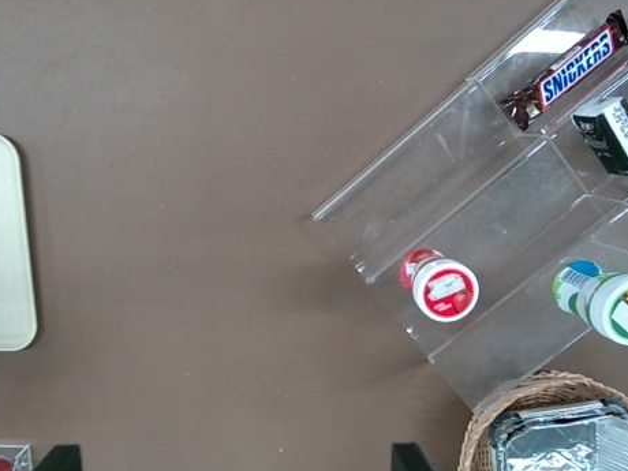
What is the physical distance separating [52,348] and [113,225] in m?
0.17

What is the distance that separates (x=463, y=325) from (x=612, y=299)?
220 millimetres

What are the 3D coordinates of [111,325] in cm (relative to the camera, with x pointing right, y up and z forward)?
(-24.3, -10.8, 62.9)

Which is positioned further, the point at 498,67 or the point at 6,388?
the point at 6,388

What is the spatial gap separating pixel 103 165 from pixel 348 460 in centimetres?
46.2

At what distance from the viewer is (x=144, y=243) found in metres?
0.61

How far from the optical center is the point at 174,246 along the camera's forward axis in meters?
0.62

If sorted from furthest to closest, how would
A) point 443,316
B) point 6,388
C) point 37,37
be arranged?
point 6,388 → point 37,37 → point 443,316

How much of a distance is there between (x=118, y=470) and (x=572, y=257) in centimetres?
59.7

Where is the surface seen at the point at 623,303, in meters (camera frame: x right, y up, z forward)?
(0.216, -0.048, 0.397)

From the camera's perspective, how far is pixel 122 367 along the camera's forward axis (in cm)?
63.8

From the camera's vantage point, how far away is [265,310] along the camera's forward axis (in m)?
0.63

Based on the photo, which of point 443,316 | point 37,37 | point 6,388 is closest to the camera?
point 443,316

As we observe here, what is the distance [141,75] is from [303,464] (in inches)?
19.68

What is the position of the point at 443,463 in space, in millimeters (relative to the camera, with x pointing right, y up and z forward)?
(161, -287, 682)

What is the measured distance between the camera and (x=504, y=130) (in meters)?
0.61

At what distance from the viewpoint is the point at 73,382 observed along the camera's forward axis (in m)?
0.64

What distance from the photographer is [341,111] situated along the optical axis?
601 millimetres

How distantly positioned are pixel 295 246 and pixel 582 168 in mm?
326

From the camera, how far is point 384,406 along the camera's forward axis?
2.163 feet

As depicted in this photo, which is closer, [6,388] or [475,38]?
[475,38]

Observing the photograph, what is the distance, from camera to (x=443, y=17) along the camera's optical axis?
0.59m
